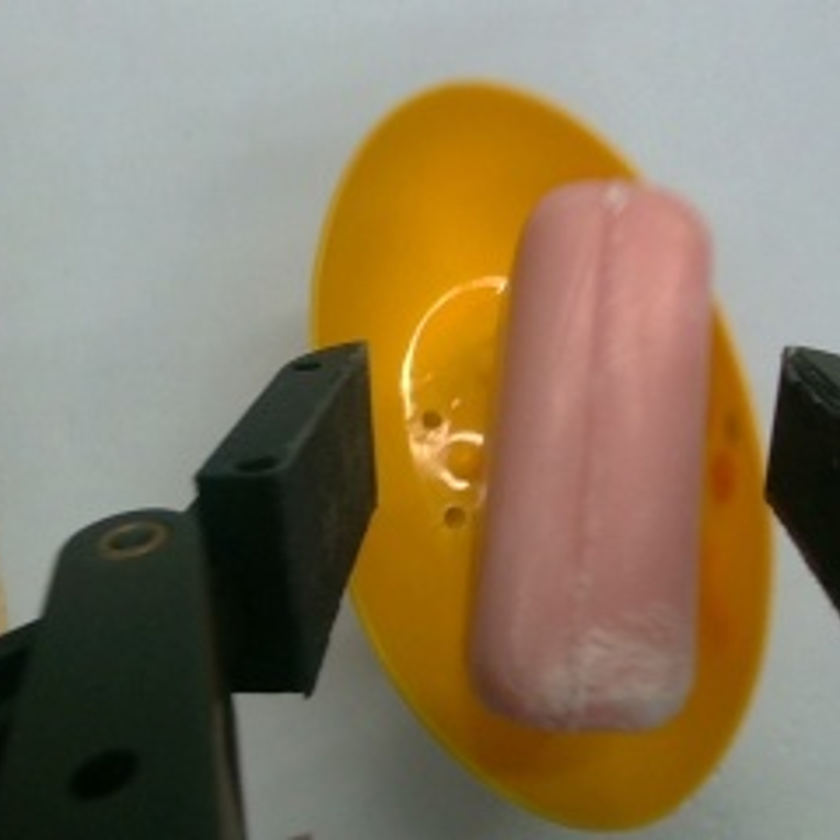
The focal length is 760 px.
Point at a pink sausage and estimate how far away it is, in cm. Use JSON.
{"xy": [589, 565], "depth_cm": 7.7}
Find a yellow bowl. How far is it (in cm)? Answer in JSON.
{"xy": [477, 148], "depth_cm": 14.3}
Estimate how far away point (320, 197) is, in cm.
18.7
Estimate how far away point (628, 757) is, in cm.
11.8
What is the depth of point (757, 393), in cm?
18.7
